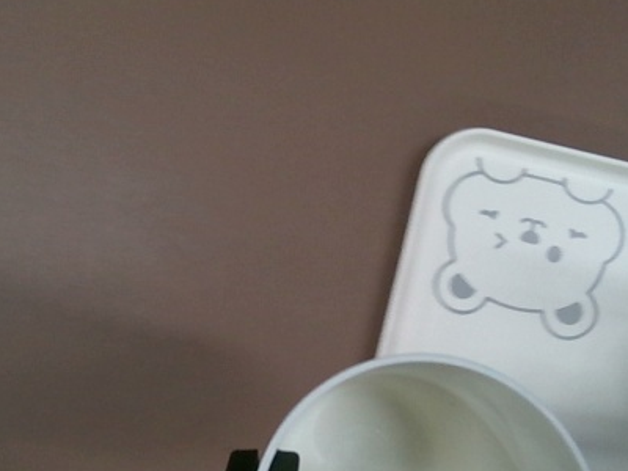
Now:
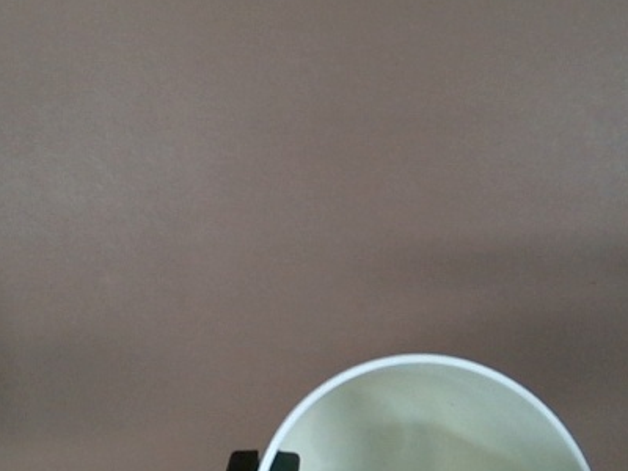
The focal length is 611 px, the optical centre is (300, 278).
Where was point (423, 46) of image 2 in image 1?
[95, 130]
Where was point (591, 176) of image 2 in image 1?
[248, 321]
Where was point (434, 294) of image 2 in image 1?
[38, 410]
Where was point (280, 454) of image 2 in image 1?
on the gripper
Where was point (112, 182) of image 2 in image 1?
out of view
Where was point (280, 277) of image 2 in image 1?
out of view
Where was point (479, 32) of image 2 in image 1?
[160, 129]
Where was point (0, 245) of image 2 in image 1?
out of view
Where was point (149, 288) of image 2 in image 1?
out of view
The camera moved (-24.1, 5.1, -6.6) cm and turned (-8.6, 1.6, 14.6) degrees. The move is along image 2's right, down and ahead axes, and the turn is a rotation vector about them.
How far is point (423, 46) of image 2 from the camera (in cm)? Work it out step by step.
Match in image 1: (95, 130)
Lens distortion: small
Corrected for the turn = (95, 130) rotated by (8.6, -1.6, -14.6) degrees = (22, 91)
Disparity in x = 22 - 423 = -401 px
Pixels from centre = 22 - 300 = -278 px
Depth = (focal length * move right - pixels from centre * move ahead) / disparity = (611 * (-24.1) - (-278) * (-6.6)) / (-401) = (-14725.1 - 1834.8) / (-401) = -16559.9 / (-401) = 41.3 cm
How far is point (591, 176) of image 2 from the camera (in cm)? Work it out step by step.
Match in image 1: (248, 321)
Lens distortion: small
Corrected for the turn = (248, 321) rotated by (8.6, -1.6, -14.6) degrees = (232, 244)
Disparity in x = 232 - 591 = -359 px
Pixels from centre = 232 - 300 = -68 px
Depth = (focal length * move right - pixels from centre * move ahead) / disparity = (611 * (-24.1) - (-68) * (-6.6)) / (-359) = (-14725.1 - 448.8) / (-359) = -15173.9 / (-359) = 42.3 cm
